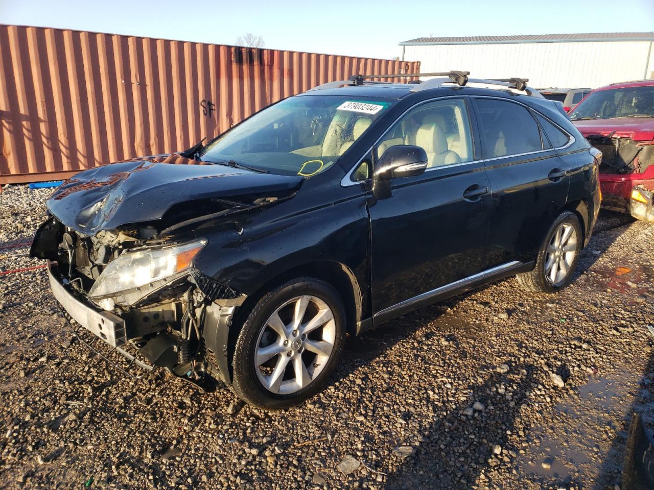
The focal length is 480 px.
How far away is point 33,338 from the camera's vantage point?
11.5 ft

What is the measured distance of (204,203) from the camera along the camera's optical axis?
2.51 meters

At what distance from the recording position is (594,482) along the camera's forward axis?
2.35 meters

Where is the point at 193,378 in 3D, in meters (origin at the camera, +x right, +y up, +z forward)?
(-0.72, -0.72, 2.60)

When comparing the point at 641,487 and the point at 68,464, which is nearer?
the point at 641,487

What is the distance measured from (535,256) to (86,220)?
11.7ft

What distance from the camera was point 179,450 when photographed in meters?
2.50

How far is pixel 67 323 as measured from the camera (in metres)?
3.72

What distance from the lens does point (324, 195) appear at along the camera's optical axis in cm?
280

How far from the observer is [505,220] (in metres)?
3.82

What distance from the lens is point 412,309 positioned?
11.1 ft

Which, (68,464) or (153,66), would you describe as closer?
(68,464)

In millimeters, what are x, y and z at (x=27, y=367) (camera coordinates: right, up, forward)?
(-1959, -803, 3160)

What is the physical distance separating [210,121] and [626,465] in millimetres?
9891

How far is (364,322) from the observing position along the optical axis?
3.08 m

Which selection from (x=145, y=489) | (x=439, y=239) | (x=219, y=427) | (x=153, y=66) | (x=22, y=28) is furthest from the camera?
(x=153, y=66)

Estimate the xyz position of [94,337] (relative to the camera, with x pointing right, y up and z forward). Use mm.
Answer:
(-1698, -676, 3525)

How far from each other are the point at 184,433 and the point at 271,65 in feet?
32.7

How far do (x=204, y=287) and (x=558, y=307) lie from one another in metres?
3.37

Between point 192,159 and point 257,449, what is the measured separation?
205cm

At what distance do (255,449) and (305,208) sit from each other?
4.30 ft

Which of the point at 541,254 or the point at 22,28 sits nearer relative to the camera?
the point at 541,254

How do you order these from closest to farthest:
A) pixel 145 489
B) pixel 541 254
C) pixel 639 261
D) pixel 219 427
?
pixel 145 489
pixel 219 427
pixel 541 254
pixel 639 261
